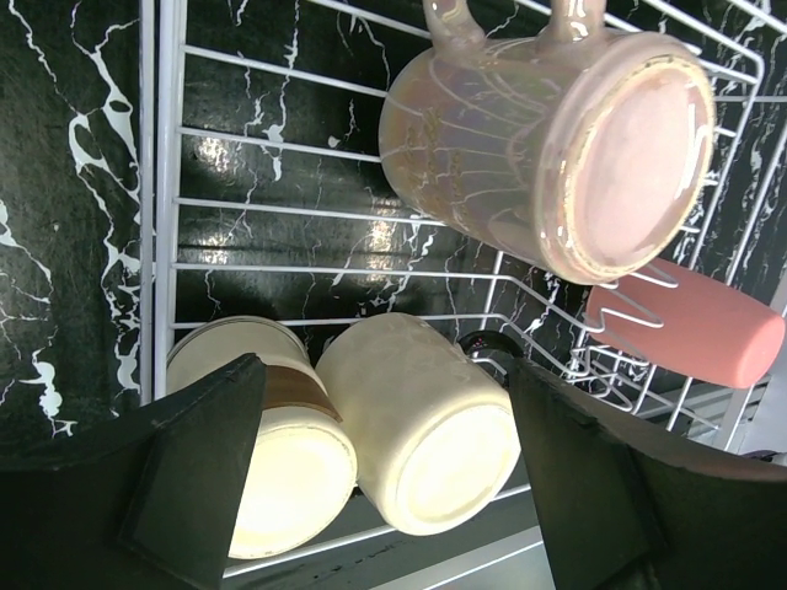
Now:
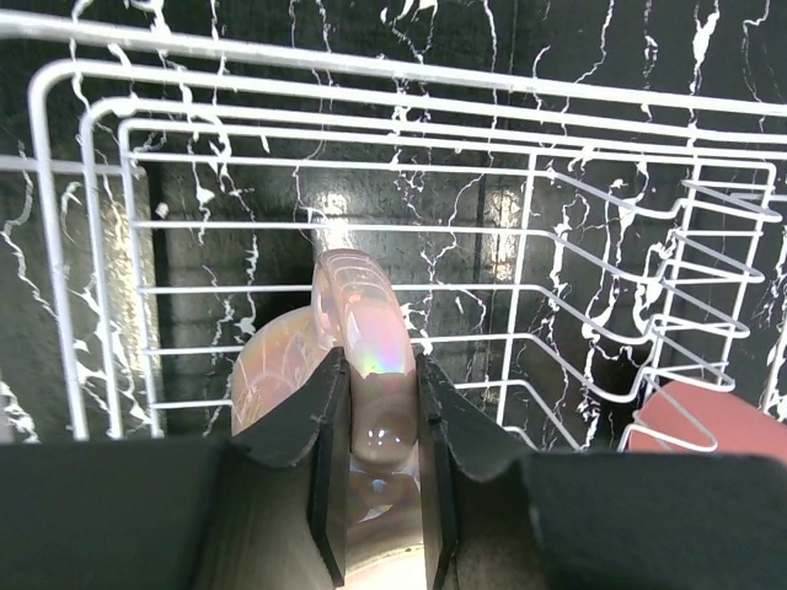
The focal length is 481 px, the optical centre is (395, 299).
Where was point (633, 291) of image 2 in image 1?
hidden
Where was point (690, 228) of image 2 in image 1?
hidden
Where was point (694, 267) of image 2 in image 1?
hidden
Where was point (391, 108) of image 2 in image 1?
out of view
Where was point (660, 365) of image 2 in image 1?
hidden
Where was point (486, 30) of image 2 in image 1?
out of view
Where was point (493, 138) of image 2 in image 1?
out of view
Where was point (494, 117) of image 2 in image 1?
out of view
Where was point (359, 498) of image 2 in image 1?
moved
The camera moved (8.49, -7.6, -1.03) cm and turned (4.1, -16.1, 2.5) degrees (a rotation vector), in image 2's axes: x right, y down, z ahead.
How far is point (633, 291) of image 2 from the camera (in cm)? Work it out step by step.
Match in image 1: hidden, so can't triangulate
Estimated depth ≈ 31.9 cm
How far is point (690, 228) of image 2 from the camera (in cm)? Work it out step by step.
Match in image 1: hidden, so can't triangulate
Estimated depth ≈ 31.8 cm
